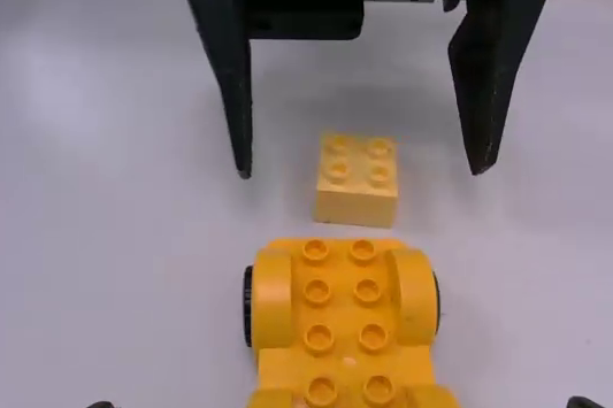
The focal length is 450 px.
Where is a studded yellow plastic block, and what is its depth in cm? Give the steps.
Position in the image: (358, 177)
Endpoints: (354, 223), (361, 138)
Apparent size = √((361 − 354)² + (223 − 138)²) = 85 px
True size ≈ 3.7 cm
Depth = focal length × true size / apparent size = 450 × 3.7 / 85 = 19.6 cm
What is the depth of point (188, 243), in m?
0.180
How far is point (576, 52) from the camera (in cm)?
29.9
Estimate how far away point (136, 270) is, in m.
0.170
